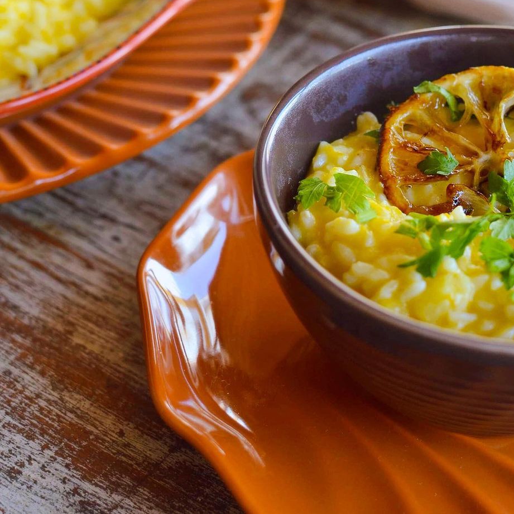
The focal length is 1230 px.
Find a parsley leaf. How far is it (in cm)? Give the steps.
Position in the image: (440, 240)
Edges: (398, 266), (489, 222)
Apparent span = √((489 − 398)² + (266 − 222)²) = 101 px
True span ≈ 2.7 cm
Distance from the camera = focal length × true span / apparent span = 1230 × 2.7 / 101 = 32.9 cm
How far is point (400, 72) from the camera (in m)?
0.40
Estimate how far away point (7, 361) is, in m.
0.39
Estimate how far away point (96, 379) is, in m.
0.38
